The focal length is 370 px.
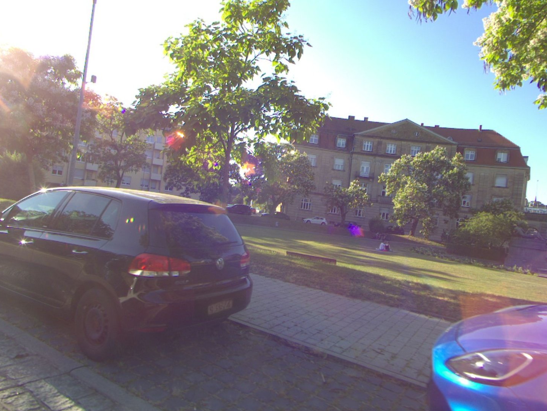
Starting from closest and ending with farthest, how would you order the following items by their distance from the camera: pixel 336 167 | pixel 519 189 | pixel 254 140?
pixel 254 140, pixel 519 189, pixel 336 167

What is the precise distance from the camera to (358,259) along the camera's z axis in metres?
22.9

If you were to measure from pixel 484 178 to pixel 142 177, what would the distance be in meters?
62.4

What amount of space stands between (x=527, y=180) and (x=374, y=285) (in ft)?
244

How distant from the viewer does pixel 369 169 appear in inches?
2789

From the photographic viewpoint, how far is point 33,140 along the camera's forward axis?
13109 mm

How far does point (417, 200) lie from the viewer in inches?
2016

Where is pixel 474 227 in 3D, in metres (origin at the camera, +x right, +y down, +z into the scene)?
(21.71, 2.30, 39.69)

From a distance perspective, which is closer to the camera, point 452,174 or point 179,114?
point 179,114

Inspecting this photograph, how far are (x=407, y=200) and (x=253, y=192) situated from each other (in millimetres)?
20836

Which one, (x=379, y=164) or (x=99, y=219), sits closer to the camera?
(x=99, y=219)

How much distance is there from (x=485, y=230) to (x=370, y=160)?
34.4m

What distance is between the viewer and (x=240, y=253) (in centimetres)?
395

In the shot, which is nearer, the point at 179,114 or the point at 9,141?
the point at 179,114

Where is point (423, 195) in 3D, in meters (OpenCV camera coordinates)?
(19.21, -1.22, 47.31)

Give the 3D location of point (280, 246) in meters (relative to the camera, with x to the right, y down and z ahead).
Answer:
(0.50, 2.61, 24.51)

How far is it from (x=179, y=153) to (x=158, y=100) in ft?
6.03

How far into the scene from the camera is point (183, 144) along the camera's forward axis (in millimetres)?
9091

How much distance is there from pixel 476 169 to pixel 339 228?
1233 inches

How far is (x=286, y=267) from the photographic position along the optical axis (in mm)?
8500

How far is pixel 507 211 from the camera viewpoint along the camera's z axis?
47.7 m

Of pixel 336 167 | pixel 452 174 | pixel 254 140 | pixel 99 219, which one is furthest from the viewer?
pixel 336 167

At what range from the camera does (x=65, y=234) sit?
369cm
